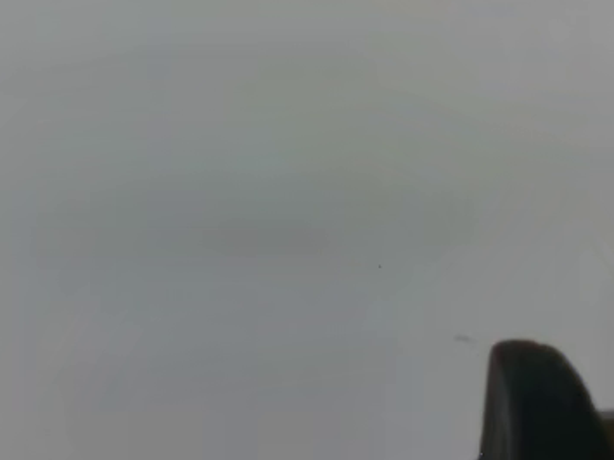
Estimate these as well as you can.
Report the depth value at pixel (156, 189). Answer: It's roughly 0.506 m from the lens.
Straight-line distance, pixel (180, 227) to pixel (156, 189)? Answer: Estimated: 0.023 m.
What is the direct line distance between pixel (116, 161) and pixel (339, 447)? Answer: About 0.173 m apart.
Taking 0.3 m as the threshold, is pixel (54, 317) beyond it from the camera? Write 1 for yes and 0 for no. Answer: 1
